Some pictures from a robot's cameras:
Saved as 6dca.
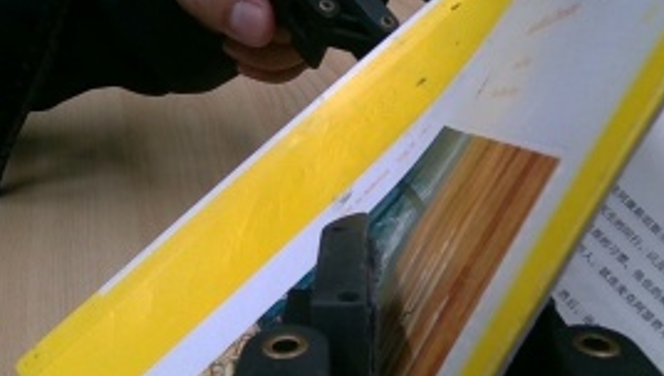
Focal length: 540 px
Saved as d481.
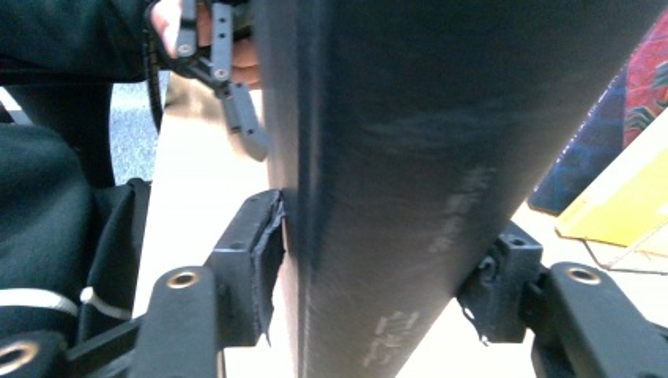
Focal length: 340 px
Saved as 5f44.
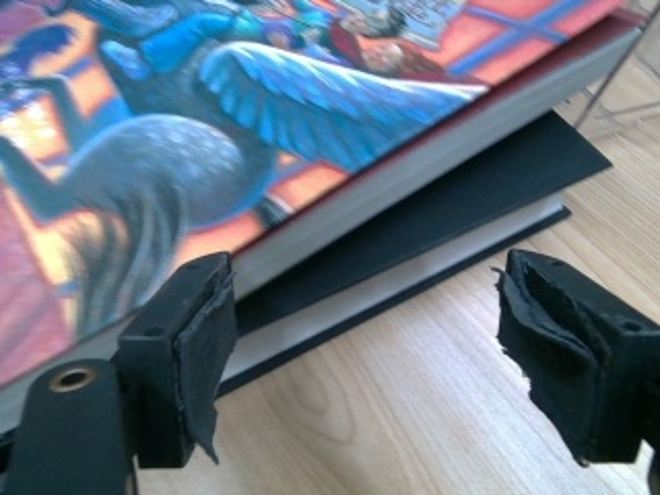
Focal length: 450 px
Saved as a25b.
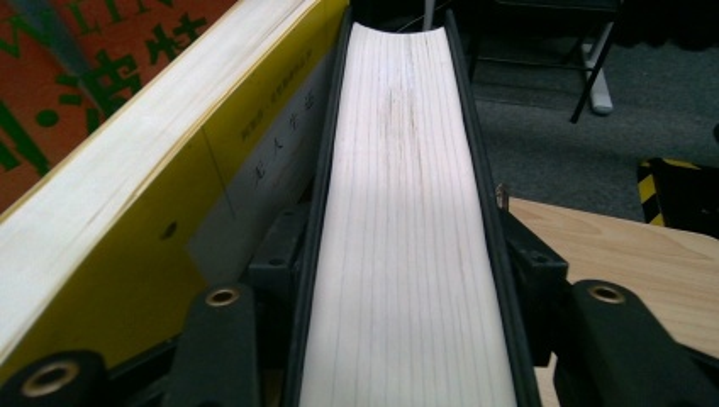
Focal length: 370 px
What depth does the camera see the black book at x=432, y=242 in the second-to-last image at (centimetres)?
15.2 cm.
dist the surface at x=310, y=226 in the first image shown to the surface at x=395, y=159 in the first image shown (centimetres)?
2.8 cm.
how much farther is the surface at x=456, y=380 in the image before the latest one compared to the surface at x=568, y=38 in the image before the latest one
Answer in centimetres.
2.9 cm.
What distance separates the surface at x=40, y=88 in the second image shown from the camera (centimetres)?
37.7 cm.
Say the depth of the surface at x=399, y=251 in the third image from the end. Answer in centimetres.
6.1 cm.
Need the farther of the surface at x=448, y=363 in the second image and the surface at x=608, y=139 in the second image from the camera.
The surface at x=608, y=139 in the second image.
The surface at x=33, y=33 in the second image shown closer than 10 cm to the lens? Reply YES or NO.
NO.
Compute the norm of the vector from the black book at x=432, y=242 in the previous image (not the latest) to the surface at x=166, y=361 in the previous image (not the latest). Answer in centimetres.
10.7 cm.
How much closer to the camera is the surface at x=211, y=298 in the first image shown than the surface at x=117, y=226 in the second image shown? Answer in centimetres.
11.7 cm.
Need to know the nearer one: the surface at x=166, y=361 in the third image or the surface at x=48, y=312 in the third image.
The surface at x=166, y=361 in the third image.
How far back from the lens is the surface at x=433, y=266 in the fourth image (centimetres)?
7.7 cm.
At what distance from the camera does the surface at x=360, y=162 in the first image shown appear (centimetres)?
14.8 cm.
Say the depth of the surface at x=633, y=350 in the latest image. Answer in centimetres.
5.2 cm.
